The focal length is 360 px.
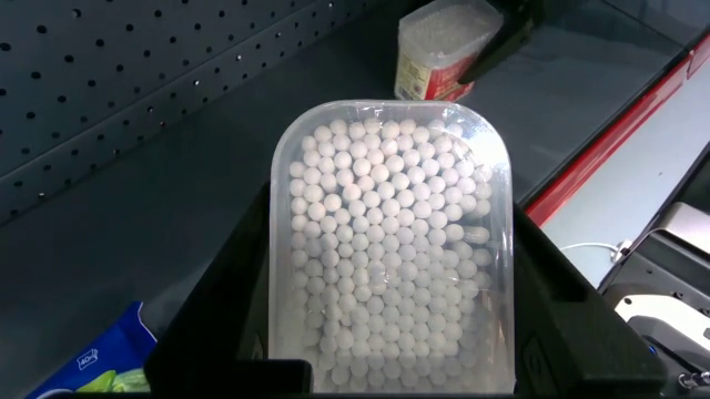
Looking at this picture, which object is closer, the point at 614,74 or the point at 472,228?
the point at 472,228

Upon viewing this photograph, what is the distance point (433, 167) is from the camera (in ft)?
0.351

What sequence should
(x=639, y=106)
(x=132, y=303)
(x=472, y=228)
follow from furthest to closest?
(x=639, y=106)
(x=132, y=303)
(x=472, y=228)

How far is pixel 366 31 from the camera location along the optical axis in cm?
44.3

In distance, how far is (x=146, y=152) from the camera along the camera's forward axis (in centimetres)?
36.9

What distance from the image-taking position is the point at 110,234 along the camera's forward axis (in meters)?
0.331

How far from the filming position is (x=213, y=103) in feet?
1.298

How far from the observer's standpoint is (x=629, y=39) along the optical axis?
44.7 cm

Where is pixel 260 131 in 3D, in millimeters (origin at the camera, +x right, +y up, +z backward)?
(-95, 76, -379)

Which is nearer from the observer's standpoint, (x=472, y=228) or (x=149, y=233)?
(x=472, y=228)

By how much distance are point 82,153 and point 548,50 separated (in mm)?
516

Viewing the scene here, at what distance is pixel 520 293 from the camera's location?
3.89 inches

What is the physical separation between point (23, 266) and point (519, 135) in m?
0.484

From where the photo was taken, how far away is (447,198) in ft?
0.350

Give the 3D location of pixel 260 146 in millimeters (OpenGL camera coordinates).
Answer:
(-93, 58, -370)

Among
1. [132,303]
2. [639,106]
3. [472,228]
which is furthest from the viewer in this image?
[639,106]

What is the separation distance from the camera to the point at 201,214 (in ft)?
1.106

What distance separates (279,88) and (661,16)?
499 millimetres

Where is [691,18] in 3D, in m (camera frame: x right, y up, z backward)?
(0.437, 0.239, -0.467)

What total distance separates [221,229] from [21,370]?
0.179 metres

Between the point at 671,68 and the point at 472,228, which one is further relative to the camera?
the point at 671,68

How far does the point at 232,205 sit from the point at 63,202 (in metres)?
0.164

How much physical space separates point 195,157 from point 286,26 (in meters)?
0.172
